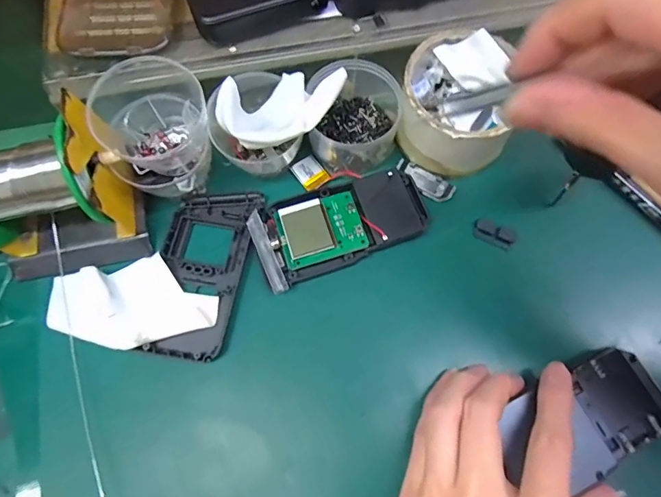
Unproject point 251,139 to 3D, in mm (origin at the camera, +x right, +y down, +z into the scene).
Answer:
(-50, -70, 285)

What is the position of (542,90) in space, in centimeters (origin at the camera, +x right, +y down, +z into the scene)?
(7.8, -5.8, 15.9)

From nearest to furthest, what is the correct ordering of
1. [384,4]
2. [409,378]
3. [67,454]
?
[67,454] → [384,4] → [409,378]

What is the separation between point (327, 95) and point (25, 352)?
0.816 feet

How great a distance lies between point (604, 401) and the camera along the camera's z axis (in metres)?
0.260

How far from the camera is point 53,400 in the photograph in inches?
10.84

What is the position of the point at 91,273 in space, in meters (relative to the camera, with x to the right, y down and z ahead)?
(-0.153, 0.016, 0.293)

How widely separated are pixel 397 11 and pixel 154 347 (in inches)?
10.68

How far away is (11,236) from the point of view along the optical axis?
0.287 m

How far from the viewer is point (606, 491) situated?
24.1 cm

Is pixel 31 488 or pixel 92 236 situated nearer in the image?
pixel 31 488

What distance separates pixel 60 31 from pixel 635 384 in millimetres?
419

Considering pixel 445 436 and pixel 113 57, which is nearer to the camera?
pixel 445 436

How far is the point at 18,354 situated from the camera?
11.29 inches

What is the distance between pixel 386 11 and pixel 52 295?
290 mm

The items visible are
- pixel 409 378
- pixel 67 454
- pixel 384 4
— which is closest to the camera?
pixel 67 454

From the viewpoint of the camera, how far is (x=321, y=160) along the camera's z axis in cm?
32.3

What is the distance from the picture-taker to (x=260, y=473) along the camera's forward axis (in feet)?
0.908

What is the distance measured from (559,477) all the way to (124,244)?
288 millimetres

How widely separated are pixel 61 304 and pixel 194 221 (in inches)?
3.79

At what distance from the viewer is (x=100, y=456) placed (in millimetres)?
258

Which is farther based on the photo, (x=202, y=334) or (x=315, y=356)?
(x=315, y=356)

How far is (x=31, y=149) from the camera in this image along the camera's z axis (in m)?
0.266
